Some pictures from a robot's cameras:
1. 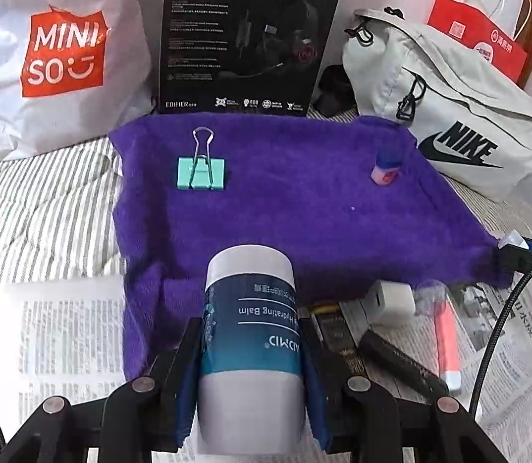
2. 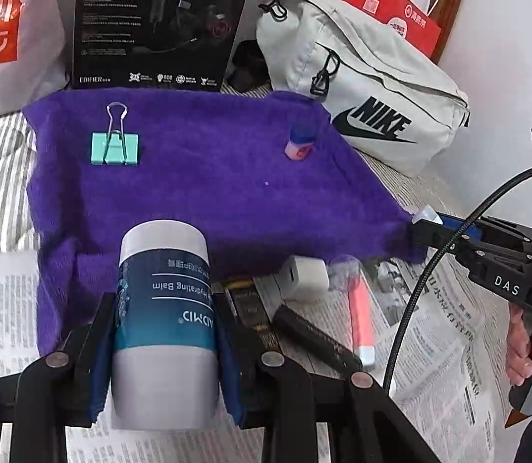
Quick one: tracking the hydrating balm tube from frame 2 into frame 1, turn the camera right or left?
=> right
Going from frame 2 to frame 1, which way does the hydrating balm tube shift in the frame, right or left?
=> right
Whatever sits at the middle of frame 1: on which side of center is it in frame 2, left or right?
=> left
